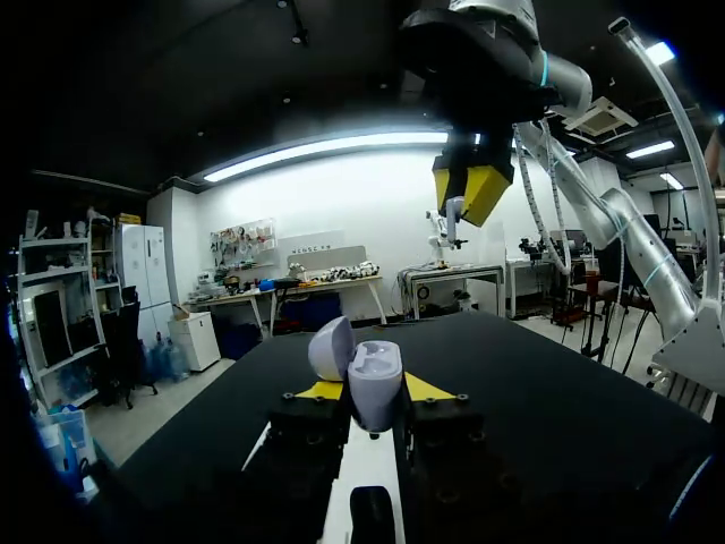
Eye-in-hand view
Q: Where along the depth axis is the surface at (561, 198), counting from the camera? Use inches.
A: The z-distance from the camera to the surface at (561, 198) is 114.8 in.
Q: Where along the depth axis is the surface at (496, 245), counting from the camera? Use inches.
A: The z-distance from the camera to the surface at (496, 245) is 103.6 in.
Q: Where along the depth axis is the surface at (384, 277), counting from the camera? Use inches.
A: The z-distance from the camera to the surface at (384, 277) is 121.5 in.
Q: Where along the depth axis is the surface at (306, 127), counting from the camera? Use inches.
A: The z-distance from the camera to the surface at (306, 127) is 101.6 in.
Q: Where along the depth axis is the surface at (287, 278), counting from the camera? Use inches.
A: The z-distance from the camera to the surface at (287, 278) is 111.3 in.
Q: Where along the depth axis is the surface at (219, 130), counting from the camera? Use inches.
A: The z-distance from the camera to the surface at (219, 130) is 92.4 in.
